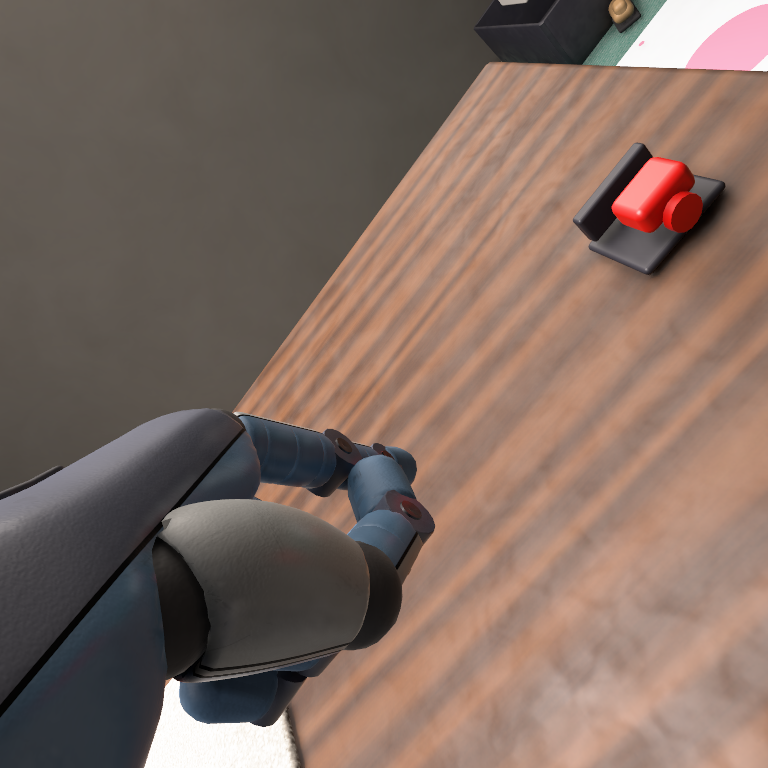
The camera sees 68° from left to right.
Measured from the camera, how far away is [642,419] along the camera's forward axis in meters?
0.404

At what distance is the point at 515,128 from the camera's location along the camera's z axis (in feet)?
2.254

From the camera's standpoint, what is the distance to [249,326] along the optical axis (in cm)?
248.7

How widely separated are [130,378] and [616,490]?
7.754 ft

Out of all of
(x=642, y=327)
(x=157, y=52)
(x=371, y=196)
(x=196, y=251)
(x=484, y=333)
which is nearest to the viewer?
(x=642, y=327)

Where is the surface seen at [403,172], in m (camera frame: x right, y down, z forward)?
(0.082, -0.892, 2.403)

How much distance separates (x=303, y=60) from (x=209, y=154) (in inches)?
19.01

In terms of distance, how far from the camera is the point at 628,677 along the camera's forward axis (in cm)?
33.9

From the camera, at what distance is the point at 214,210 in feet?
7.246

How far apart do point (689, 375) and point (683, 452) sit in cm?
5.6

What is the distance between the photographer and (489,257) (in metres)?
0.614

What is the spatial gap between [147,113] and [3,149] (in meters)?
0.476

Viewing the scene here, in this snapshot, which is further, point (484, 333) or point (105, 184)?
point (105, 184)

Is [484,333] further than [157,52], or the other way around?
[157,52]

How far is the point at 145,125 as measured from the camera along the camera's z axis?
78.52 inches

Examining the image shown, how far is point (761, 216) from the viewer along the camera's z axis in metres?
0.405

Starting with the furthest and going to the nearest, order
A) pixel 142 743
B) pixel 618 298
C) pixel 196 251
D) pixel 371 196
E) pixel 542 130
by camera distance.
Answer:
pixel 371 196
pixel 196 251
pixel 542 130
pixel 618 298
pixel 142 743

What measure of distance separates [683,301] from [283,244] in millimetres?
2114

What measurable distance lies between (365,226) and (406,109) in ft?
1.595

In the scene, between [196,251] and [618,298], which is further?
[196,251]

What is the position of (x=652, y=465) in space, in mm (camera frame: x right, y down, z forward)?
(181, 55, 384)

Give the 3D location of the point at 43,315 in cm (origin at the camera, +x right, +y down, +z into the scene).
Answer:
(-129.7, -26.1, 217.1)

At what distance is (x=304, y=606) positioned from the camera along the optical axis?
8.3 cm
